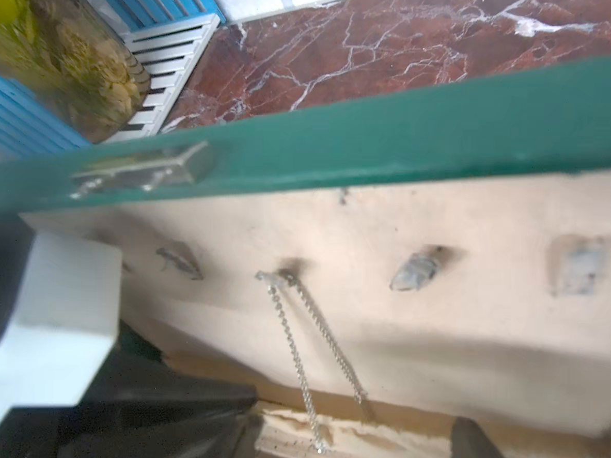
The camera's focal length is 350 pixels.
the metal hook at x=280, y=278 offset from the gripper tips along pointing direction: 3.0 cm.
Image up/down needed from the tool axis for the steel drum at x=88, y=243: Can't see any steel drum.
